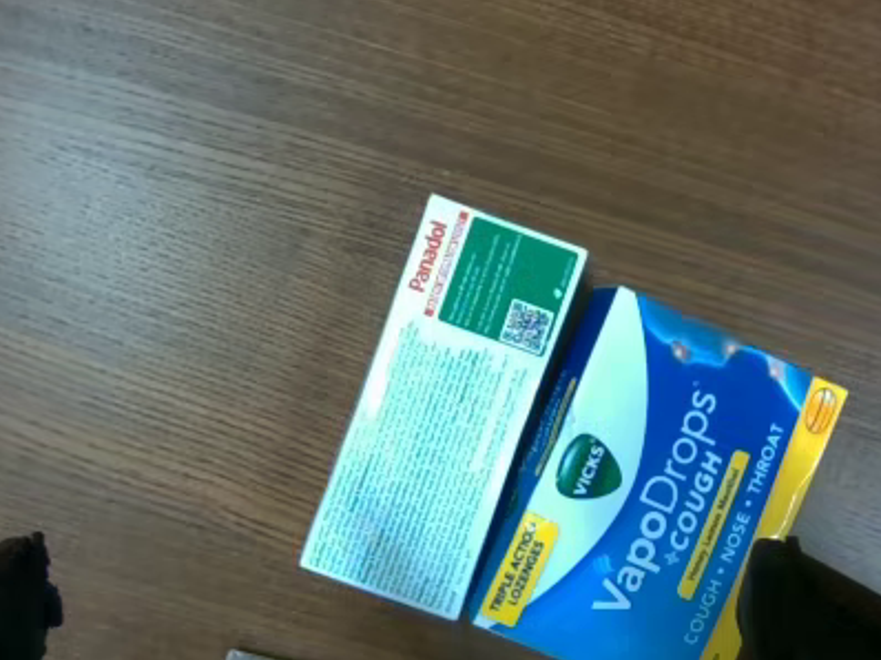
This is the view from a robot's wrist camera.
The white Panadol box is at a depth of 21.6 cm.
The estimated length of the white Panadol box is 11.8 cm.
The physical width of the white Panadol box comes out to 5.0 cm.
